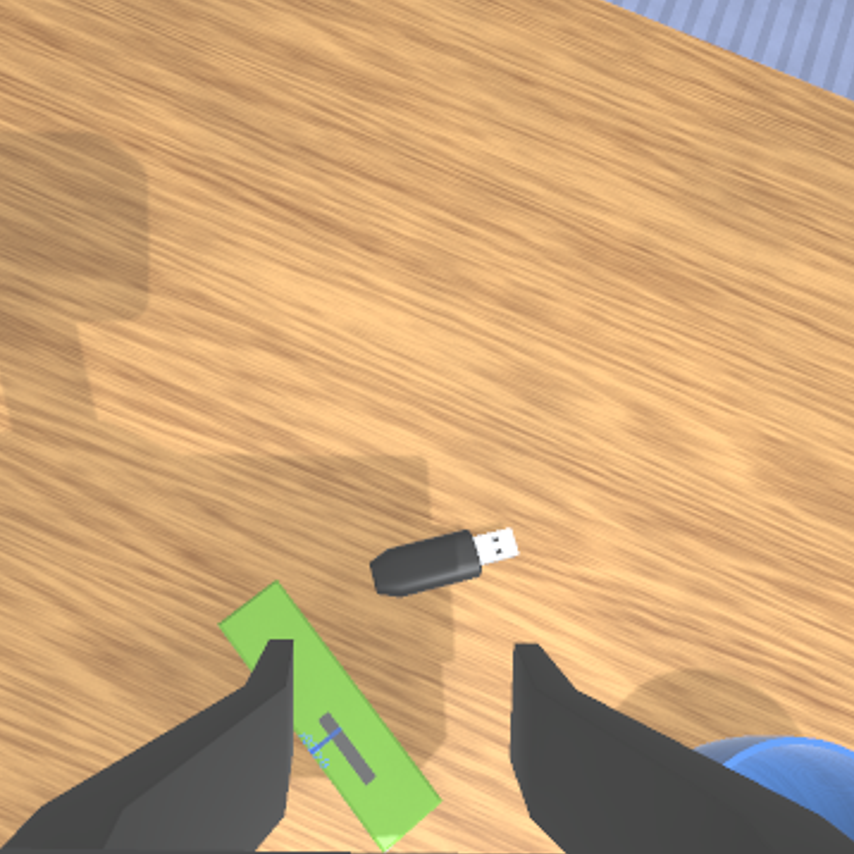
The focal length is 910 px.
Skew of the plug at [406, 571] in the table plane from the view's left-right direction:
16°
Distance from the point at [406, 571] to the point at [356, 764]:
0.058 m
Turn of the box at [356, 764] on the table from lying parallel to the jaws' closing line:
51°
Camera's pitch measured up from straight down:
19°
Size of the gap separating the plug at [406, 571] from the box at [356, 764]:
0.023 m
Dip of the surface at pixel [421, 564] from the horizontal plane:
0°
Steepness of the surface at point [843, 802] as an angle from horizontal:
84°
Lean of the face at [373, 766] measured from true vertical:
90°
